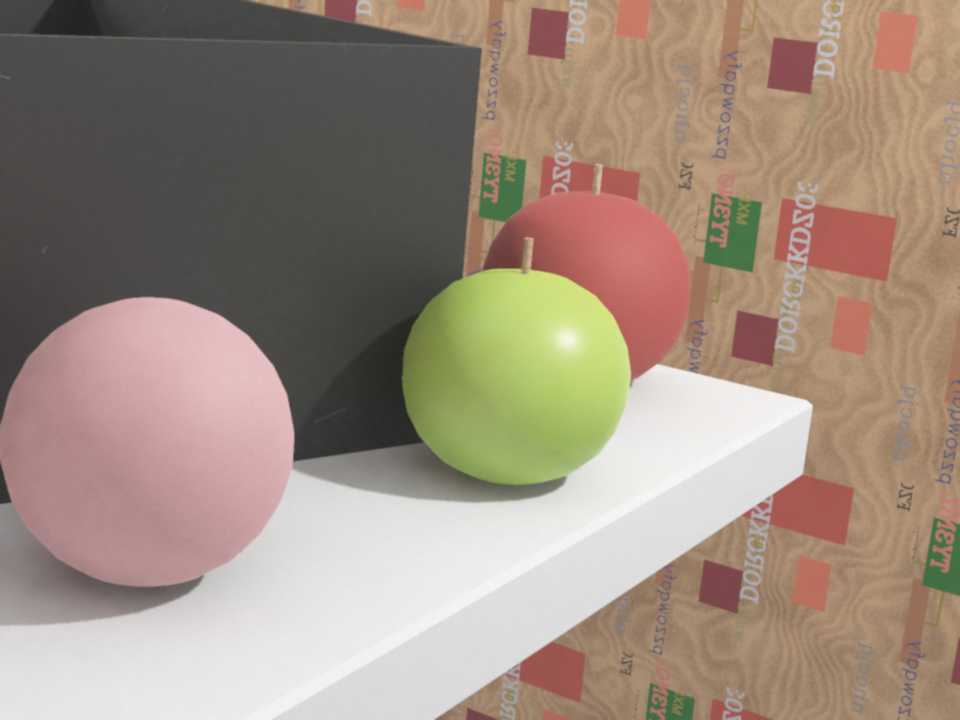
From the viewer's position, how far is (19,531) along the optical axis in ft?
1.30

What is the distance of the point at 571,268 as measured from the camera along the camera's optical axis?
0.52 meters

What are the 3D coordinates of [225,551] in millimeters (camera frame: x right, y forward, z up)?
(-57, 358, -43)

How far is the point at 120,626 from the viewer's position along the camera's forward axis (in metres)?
0.35

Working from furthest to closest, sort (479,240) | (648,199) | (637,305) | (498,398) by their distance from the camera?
(479,240) > (648,199) > (637,305) > (498,398)

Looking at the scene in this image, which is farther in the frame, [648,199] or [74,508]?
[648,199]

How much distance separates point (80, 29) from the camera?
0.69 meters

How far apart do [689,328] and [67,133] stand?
62.8cm

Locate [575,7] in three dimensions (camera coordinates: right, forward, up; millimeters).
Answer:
(59, 981, 217)

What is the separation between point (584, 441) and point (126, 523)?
0.14 m

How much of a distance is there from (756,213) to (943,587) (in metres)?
0.24

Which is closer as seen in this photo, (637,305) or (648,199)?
(637,305)

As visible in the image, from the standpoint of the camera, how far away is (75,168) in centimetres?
40.1

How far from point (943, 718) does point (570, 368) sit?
0.60 meters

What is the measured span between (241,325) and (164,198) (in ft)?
0.14

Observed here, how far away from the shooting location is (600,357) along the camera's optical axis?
43.8 centimetres

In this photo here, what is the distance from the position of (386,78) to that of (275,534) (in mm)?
132

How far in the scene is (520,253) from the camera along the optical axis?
534 millimetres

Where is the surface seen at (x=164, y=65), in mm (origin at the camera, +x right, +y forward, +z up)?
(-81, 407, 75)

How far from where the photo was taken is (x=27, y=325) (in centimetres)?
40.5

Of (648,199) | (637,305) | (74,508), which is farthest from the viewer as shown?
(648,199)

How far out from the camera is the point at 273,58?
1.393 ft

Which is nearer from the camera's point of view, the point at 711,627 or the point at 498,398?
the point at 498,398
